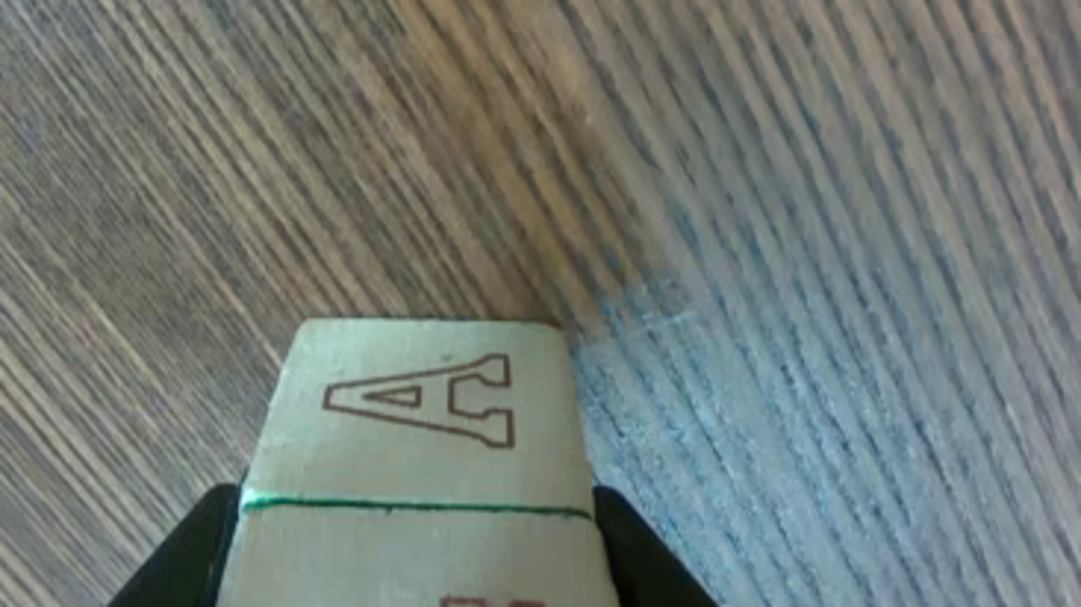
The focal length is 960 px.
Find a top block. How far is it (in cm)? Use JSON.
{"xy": [422, 408], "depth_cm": 9.2}
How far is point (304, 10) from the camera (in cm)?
9.5
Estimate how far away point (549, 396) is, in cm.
9.4
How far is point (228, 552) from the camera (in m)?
0.078
